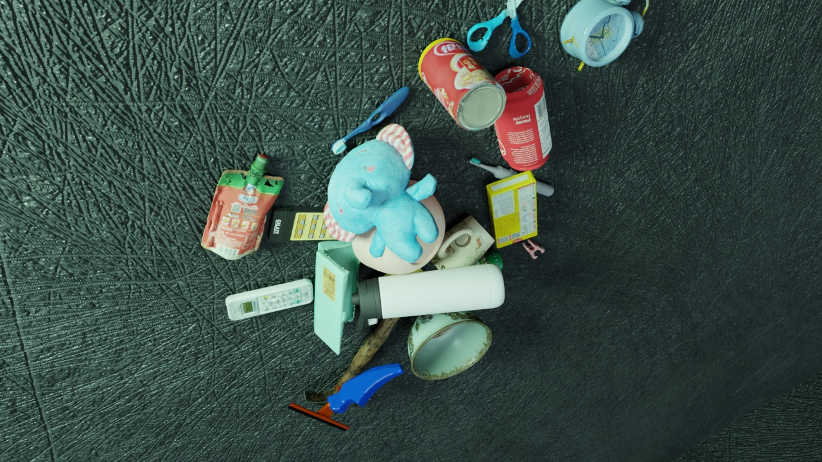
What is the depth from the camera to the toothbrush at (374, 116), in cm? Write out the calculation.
Opposite edges: (333, 153), (409, 89)
True size across the line of sight ≈ 13.1 cm
Size in pixels = sqrt((409 - 333)^2 + (153 - 89)^2) = 99 px
Focal length ≈ 590 px
Distance = focal length * true size / size in pixels = 590 * 13.1 / 99 = 78.1 cm
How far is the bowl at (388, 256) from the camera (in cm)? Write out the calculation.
Opposite edges: (357, 259), (443, 212)
True size across the line of sight ≈ 14.5 cm
Size in pixels = sqrt((443 - 357)^2 + (259 - 212)^2) = 98 px
Distance = focal length * true size / size in pixels = 590 * 14.5 / 98 = 87.3 cm
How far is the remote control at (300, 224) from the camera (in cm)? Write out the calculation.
Opposite edges: (268, 241), (335, 239)
True size across the line of sight ≈ 9.8 cm
Size in pixels = sqrt((335 - 268)^2 + (241 - 239)^2) = 67 px
Distance = focal length * true size / size in pixels = 590 * 9.8 / 67 = 86.3 cm
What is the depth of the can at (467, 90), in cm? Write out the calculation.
Opposite edges: (425, 48), (495, 122)
True size across the line of sight ≈ 12.5 cm
Size in pixels = sqrt((495 - 425)^2 + (122 - 48)^2) = 102 px
Distance = focal length * true size / size in pixels = 590 * 12.5 / 102 = 72.3 cm
